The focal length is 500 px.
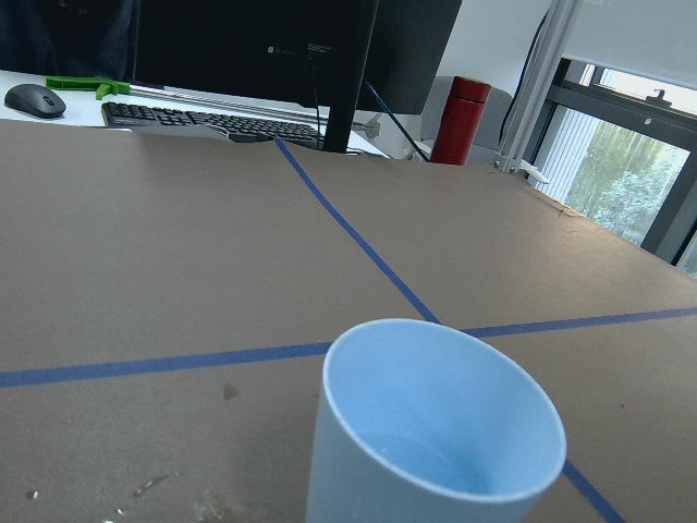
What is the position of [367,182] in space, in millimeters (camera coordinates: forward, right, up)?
(607, 23, 93)

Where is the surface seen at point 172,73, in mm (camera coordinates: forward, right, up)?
(668, -234, 248)

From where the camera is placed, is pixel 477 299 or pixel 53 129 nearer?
pixel 477 299

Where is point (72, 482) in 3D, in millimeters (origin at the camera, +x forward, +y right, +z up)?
(192, -106, -85)

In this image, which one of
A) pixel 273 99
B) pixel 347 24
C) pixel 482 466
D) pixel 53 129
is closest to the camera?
pixel 482 466

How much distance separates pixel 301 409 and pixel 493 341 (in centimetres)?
16.2

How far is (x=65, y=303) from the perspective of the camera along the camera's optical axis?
284 mm

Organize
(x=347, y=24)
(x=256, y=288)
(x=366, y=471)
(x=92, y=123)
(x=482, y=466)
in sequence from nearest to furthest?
1. (x=366, y=471)
2. (x=482, y=466)
3. (x=256, y=288)
4. (x=347, y=24)
5. (x=92, y=123)

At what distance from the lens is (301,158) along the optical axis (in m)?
0.629

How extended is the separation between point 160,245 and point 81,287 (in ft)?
0.243

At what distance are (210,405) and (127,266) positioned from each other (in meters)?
0.136

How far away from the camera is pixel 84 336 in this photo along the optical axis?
26.4 cm

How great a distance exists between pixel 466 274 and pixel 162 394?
284 millimetres

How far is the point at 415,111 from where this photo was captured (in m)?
0.952

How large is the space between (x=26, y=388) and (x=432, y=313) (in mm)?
253

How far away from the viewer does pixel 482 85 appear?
0.806 m

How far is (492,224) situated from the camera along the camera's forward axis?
0.576m

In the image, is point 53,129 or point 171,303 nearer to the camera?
point 171,303

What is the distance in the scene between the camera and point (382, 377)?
0.634 ft

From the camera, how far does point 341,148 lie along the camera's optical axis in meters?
0.758

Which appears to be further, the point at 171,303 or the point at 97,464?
the point at 171,303

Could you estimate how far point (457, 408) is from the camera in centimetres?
19.4

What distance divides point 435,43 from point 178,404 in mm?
824
